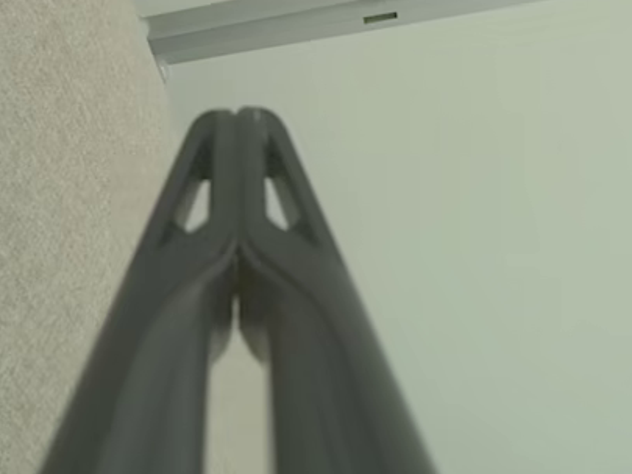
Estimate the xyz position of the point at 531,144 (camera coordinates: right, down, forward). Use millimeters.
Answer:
(218, -97, 802)

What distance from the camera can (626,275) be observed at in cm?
93.2

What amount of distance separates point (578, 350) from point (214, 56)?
0.60m

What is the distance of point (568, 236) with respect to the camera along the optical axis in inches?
35.13

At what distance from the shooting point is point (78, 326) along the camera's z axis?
11.26 inches

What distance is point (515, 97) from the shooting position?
29.97 inches

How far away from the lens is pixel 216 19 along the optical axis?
0.69m

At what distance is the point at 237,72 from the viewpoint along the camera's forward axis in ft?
2.44

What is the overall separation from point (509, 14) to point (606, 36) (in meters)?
0.09

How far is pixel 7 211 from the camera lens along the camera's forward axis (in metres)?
0.24

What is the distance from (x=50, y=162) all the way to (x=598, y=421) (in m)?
1.02

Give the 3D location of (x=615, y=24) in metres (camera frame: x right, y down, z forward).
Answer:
(0.269, -0.192, 0.699)

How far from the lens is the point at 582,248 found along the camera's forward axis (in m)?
0.91

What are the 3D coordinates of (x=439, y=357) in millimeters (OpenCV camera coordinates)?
(157, 150, 1060)

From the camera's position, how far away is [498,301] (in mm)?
975
